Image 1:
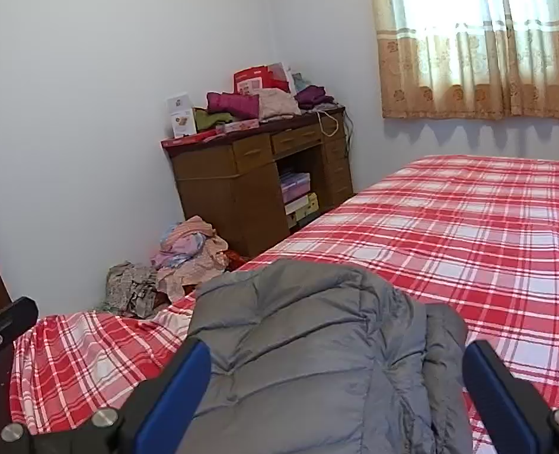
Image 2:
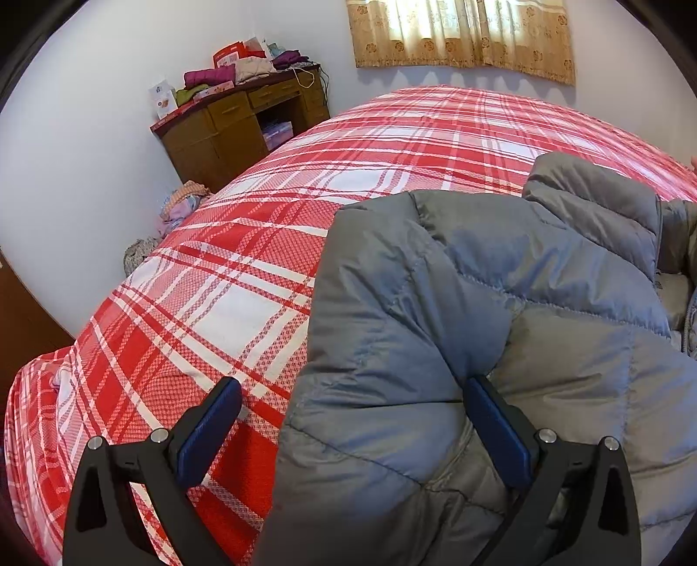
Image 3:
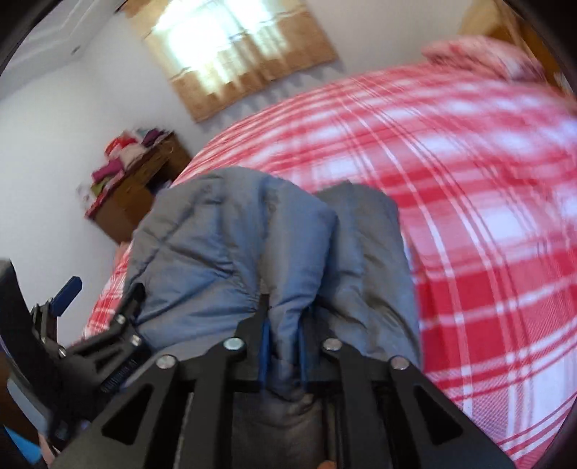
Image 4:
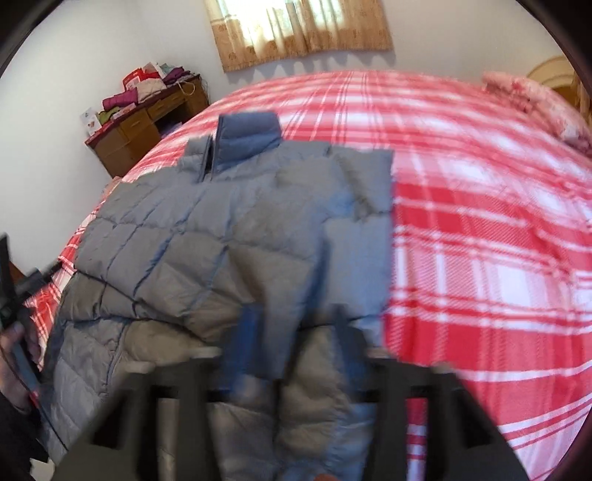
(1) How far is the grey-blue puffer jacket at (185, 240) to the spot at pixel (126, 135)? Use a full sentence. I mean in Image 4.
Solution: Taking depth into account, the grey-blue puffer jacket at (185, 240) and the spot at pixel (126, 135) are 168.2 centimeters apart.
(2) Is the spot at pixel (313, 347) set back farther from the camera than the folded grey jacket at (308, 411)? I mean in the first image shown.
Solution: yes
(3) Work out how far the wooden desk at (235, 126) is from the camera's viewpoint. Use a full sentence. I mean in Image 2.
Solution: Judging by eye, the wooden desk at (235, 126) is 110.3 centimeters from the camera.
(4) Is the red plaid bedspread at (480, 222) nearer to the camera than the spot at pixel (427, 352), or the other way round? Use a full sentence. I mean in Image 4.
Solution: Of the spot at pixel (427, 352) and the red plaid bedspread at (480, 222), the shallower in depth is the spot at pixel (427, 352).
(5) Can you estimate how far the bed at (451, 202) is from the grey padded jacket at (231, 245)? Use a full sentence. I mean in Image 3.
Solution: The vector from the grey padded jacket at (231, 245) to the bed at (451, 202) has a length of 21.7 centimeters.
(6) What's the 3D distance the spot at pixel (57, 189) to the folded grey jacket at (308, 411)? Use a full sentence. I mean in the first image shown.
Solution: The actual distance between the spot at pixel (57, 189) and the folded grey jacket at (308, 411) is close to 185.7 centimeters.
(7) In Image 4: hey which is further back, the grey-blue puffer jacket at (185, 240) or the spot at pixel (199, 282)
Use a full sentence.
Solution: Depth comparison of the grey-blue puffer jacket at (185, 240) and the spot at pixel (199, 282): the farther is the grey-blue puffer jacket at (185, 240).
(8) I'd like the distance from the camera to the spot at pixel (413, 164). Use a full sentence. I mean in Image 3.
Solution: The spot at pixel (413, 164) has a depth from the camera of 24.1 centimeters.
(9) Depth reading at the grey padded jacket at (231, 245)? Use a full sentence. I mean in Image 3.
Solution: The camera is separated from the grey padded jacket at (231, 245) by 12.5 centimeters.
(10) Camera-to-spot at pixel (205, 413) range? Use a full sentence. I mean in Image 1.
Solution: The distance between the lens and the spot at pixel (205, 413) is 27.8 centimeters.
